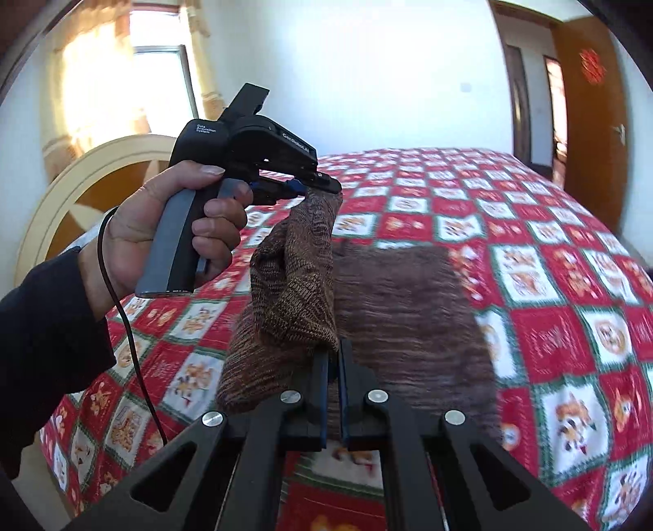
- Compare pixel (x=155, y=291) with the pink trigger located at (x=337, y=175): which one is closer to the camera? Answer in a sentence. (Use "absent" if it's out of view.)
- absent
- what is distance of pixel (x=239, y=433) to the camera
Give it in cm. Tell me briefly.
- 6.4 cm, roughly.
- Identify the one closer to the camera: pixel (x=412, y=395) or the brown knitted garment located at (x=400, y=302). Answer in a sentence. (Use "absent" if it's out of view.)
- The closer one is pixel (x=412, y=395).
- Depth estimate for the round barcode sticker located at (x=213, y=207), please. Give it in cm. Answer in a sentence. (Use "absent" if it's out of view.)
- absent
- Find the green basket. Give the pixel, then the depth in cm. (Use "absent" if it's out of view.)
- absent
